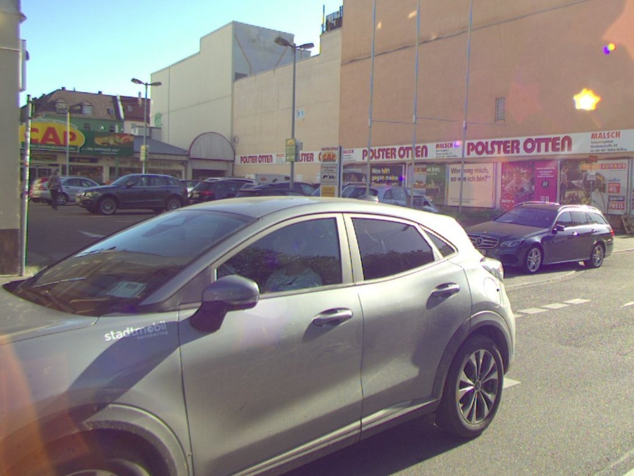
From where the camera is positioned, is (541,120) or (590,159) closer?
(590,159)

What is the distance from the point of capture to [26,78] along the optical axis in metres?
9.72

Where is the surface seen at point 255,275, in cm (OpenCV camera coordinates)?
(-40, 24, 388)

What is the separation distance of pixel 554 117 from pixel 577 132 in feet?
6.25

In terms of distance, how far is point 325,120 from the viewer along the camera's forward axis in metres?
48.4

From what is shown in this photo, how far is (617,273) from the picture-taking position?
12248mm

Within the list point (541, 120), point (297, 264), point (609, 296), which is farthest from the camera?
point (541, 120)

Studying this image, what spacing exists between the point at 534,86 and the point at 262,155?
32.0 m

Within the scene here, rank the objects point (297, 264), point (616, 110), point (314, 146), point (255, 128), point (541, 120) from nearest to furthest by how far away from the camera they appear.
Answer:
point (297, 264) → point (616, 110) → point (541, 120) → point (314, 146) → point (255, 128)

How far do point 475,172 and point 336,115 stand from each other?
628 inches

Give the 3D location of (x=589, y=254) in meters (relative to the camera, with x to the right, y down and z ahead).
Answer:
(6.68, 0.39, 14.05)

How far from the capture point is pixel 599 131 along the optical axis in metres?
27.8

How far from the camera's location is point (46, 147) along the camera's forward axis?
163 feet

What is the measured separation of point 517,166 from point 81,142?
37.2 m

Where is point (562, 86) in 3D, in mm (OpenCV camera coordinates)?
(12914, -7660, 29845)

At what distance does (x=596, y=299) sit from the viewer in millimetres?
9013

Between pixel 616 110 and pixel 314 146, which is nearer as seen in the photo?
pixel 616 110

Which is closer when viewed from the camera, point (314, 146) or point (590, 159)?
point (590, 159)

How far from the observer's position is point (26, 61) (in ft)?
32.1

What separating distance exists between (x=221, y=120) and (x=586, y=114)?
44.6m

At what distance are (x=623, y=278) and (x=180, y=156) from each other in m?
51.1

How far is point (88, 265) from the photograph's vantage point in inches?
139

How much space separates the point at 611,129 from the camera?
1074 inches
